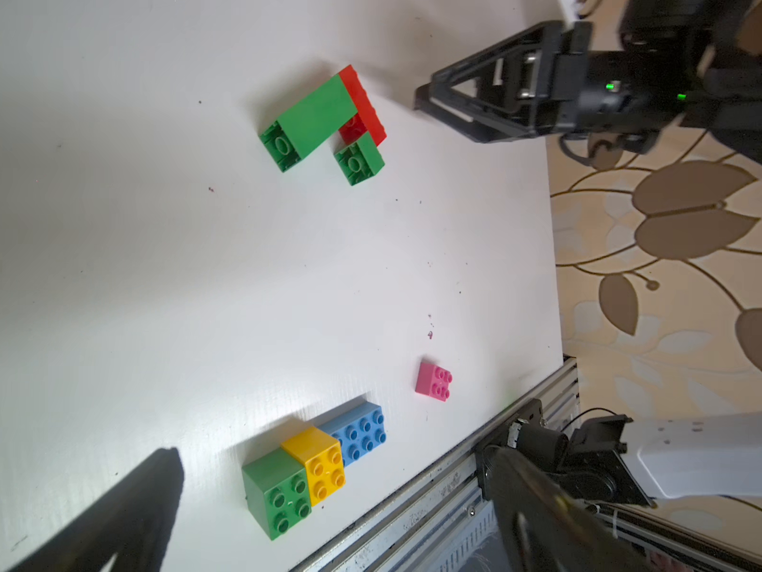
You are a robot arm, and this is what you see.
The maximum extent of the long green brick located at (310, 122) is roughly 0.079 m.
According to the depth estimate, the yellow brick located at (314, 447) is 0.233 m from the camera.
